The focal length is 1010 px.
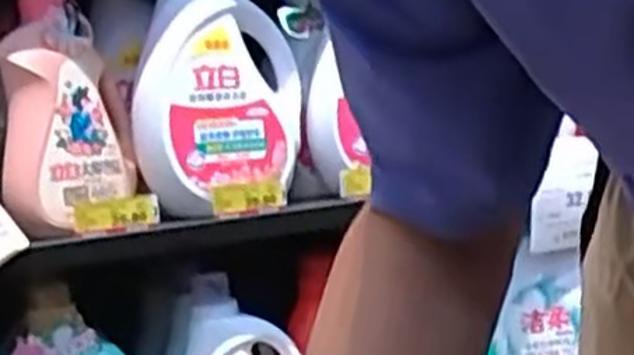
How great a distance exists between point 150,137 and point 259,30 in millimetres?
203

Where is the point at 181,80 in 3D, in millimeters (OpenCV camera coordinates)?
(-160, -114, 1181)

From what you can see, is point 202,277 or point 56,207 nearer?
point 56,207

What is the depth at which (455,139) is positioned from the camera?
1.264ft

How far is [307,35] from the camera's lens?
1329 mm

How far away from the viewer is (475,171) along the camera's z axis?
398 mm

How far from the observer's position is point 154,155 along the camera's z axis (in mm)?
1169

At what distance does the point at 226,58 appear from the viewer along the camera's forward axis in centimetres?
120.5

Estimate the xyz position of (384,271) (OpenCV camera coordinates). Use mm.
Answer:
(29, 41, 435)

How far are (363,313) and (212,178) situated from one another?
0.769 meters

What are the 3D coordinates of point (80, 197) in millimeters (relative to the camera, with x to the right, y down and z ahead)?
(-268, 23, 1130)

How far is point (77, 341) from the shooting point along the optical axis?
1136mm

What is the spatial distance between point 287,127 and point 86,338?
0.356 meters

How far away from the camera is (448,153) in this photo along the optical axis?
1.292ft

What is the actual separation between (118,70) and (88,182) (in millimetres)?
188

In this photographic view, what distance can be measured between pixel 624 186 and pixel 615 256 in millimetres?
36

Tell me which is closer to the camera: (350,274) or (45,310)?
(350,274)

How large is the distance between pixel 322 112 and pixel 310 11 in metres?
0.155

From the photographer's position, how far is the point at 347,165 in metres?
1.261

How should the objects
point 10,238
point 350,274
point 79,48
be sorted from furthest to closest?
point 79,48, point 10,238, point 350,274

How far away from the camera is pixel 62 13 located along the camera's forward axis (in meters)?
1.153

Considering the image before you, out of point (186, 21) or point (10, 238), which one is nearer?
point (10, 238)

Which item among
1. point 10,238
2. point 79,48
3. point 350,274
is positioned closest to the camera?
point 350,274
